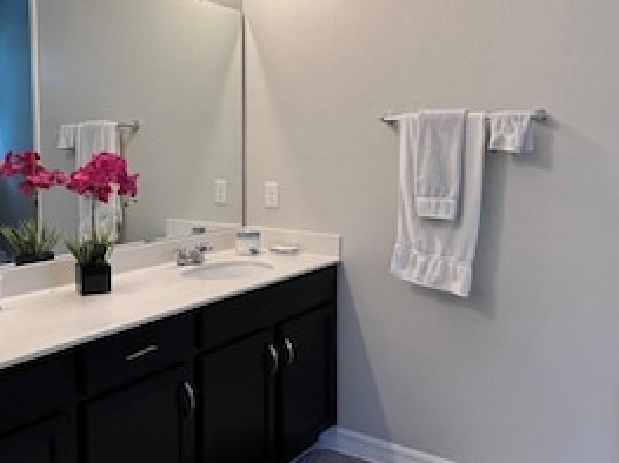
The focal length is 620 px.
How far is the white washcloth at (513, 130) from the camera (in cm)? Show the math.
Endpoints: (487, 133), (533, 133)
Physical size ~ 16.5 cm
Size in pixels = 533 - 487 = 46 px
Distance from the camera = focal length * physical size / size in pixels = 620 * 16.5 / 46 = 222.4 cm
